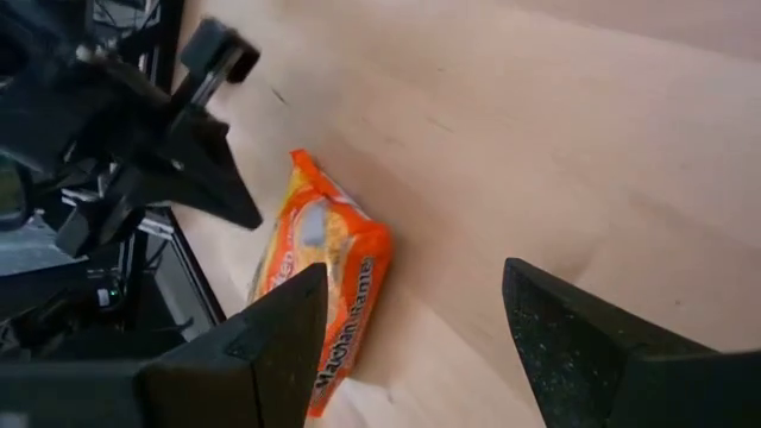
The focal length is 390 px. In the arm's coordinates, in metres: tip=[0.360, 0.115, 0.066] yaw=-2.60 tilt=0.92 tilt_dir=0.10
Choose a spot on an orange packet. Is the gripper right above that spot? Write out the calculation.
Orange packet: at (326, 233)
Going straight down, the gripper lands at: (545, 259)
Offset right in the image ~ -0.102 m
Offset up in the image ~ 0.007 m
Image right, in the arm's axes = (cos(yaw), sin(yaw)) = (cos(-2.60), sin(-2.60)) = (-0.857, -0.516)
Image up, in the arm's axes = (-sin(yaw), cos(yaw)) = (0.516, -0.857)
Move = offset right * image right + offset up * image up = -0.102 * (-0.857, -0.516) + 0.007 * (0.516, -0.857) = (0.091, 0.047) m
Goal = tip + move = (0.360, 0.115) + (0.091, 0.047) = (0.451, 0.162) m
Length of the move = sqrt(0.091**2 + 0.047**2) = 0.102 m
Lined up (within 0.02 m)? 0.102 >= 0.02, so no
